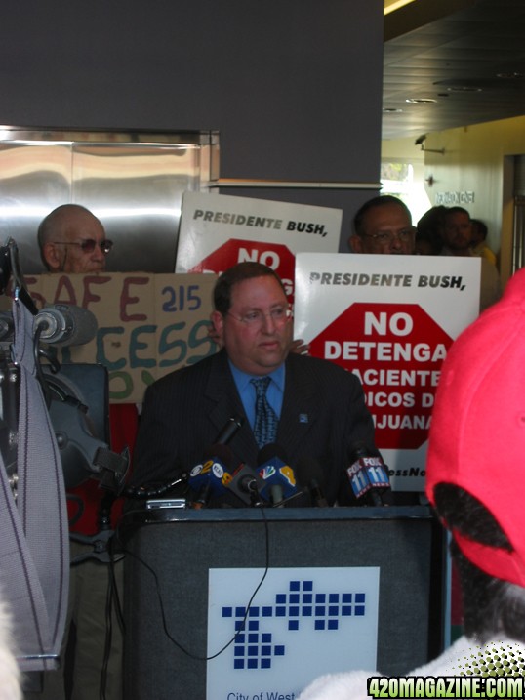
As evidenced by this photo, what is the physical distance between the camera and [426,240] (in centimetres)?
816

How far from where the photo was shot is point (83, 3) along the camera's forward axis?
6.95 metres

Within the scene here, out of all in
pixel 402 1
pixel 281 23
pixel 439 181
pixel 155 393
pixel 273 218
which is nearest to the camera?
pixel 155 393

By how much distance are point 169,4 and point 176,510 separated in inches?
208

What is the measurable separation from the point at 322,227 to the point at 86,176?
243cm

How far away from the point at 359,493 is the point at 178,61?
194 inches

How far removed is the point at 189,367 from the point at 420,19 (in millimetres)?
6289

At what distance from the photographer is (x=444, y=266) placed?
14.1 feet

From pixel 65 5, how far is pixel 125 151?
1003 millimetres

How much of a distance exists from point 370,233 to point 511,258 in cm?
1433

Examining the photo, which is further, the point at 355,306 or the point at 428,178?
the point at 428,178

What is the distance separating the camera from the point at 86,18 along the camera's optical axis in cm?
697

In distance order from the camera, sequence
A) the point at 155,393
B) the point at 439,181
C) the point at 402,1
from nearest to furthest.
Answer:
the point at 155,393
the point at 402,1
the point at 439,181

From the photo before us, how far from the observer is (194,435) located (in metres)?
3.80

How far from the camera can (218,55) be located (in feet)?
23.5

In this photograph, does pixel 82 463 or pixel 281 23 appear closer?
pixel 82 463

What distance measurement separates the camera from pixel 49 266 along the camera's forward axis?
5094mm

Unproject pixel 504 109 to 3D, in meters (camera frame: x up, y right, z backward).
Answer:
(3.71, 3.74, -16.50)

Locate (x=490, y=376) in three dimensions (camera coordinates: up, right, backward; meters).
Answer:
(-0.02, 0.20, -0.95)

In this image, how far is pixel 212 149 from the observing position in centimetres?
721

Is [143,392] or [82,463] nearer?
[82,463]

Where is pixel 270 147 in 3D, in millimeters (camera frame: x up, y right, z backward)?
(1371, 56, -7242)

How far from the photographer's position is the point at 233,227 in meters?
5.26
